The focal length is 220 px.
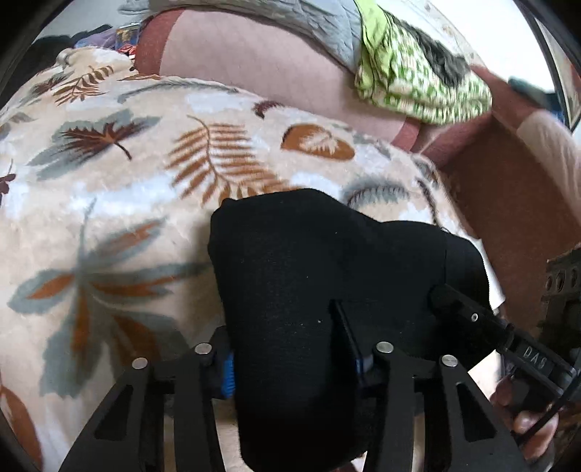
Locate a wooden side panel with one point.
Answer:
[508,188]

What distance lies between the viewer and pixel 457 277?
0.500 ft

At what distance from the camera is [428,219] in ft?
1.168

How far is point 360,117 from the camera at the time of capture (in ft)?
1.543

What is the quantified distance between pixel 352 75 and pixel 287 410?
577 mm

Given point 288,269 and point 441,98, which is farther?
point 441,98

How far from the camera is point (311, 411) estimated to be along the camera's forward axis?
7.5 cm

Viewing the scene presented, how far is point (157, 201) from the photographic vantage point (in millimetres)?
156

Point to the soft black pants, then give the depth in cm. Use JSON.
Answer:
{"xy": [326, 276], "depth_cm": 11.4}

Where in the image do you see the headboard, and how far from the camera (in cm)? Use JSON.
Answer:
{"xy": [254, 61], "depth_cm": 34.3}

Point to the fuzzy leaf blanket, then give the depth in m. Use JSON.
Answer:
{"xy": [108, 202], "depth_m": 0.133}

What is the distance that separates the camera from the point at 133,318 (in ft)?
0.354

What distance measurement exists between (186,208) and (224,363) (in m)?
0.134

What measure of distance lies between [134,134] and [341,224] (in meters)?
0.241

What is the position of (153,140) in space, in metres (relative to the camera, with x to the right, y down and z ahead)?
(-0.154, -0.117, 0.187)

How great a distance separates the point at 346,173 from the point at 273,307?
10.60 inches

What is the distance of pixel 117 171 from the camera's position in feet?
0.490

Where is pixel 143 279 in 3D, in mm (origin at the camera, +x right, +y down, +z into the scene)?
(-100, 21, 124)

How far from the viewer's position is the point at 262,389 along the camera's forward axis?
78 mm

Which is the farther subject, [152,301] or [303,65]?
[303,65]

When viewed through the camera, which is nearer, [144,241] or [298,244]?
[298,244]
